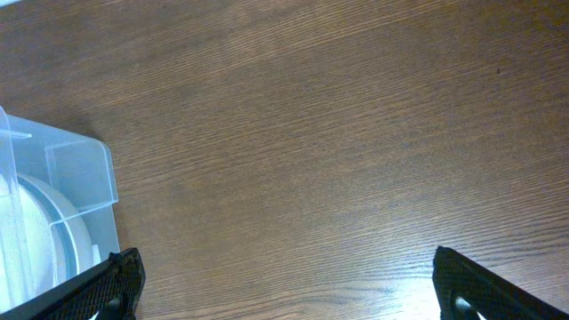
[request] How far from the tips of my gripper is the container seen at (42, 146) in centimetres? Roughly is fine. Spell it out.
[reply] Thirty-six centimetres
